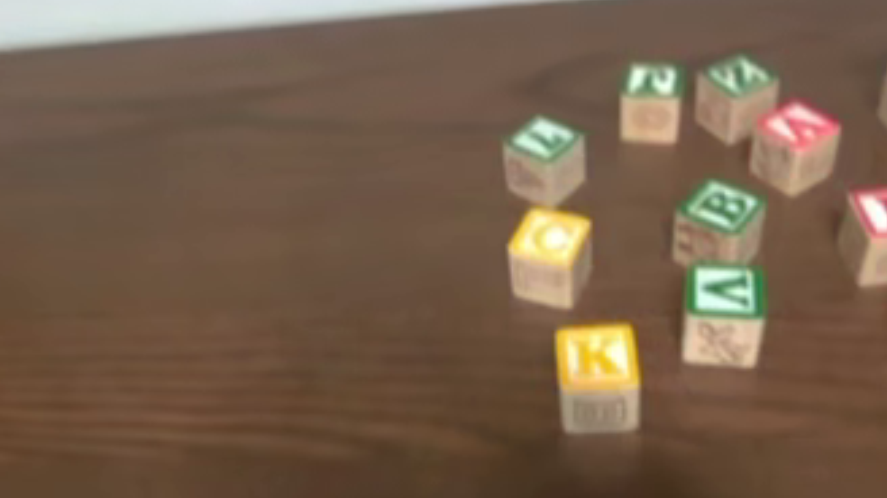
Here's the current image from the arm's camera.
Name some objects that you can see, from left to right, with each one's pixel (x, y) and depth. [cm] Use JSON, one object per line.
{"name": "wooden letter block", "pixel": [544, 161], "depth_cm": 42.6}
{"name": "wooden letter block", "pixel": [550, 255], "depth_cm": 38.1}
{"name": "wooden letter block", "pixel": [598, 377], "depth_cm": 33.3}
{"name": "wooden letter block", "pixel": [653, 96], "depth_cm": 45.1}
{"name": "wooden letter block", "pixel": [717, 223], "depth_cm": 38.2}
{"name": "wooden letter block", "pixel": [723, 304], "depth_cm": 35.0}
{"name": "wooden letter block", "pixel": [734, 93], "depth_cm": 44.3}
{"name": "wooden letter block", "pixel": [793, 147], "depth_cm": 41.1}

